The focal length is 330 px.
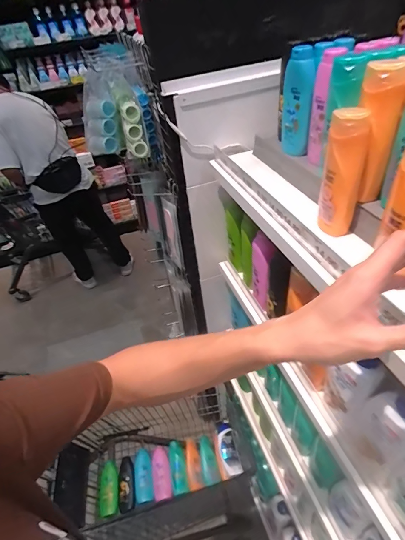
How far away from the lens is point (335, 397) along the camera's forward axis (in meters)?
0.54

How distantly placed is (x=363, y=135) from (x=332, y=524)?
748 millimetres

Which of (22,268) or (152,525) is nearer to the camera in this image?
(152,525)

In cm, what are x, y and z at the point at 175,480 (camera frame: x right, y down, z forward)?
(-8.6, 66.2, 104.0)

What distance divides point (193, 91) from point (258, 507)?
1.36 m

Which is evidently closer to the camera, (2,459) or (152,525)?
(2,459)

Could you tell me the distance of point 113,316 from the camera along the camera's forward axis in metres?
2.12

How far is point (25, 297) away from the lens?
2.13 metres

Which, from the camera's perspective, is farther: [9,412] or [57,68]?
[57,68]

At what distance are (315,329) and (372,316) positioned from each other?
0.04m

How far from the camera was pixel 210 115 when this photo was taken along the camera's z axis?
2.233 ft

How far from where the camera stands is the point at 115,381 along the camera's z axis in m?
0.40

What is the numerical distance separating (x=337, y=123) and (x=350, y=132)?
0.02m

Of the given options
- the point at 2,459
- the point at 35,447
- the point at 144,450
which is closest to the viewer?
the point at 2,459

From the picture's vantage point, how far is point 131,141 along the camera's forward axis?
68.4 centimetres

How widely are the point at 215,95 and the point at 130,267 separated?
1707 mm

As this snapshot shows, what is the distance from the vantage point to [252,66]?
65.5 centimetres

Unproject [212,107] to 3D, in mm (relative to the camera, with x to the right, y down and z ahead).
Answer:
(21, -330, 673)

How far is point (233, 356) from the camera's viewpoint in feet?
1.07

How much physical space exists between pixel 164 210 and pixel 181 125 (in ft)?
0.65

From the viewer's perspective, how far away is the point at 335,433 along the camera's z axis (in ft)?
1.80

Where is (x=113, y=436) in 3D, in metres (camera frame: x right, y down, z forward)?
(-0.319, 0.601, 1.190)

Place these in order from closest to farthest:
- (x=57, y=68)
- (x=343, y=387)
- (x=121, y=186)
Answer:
(x=343, y=387) → (x=57, y=68) → (x=121, y=186)
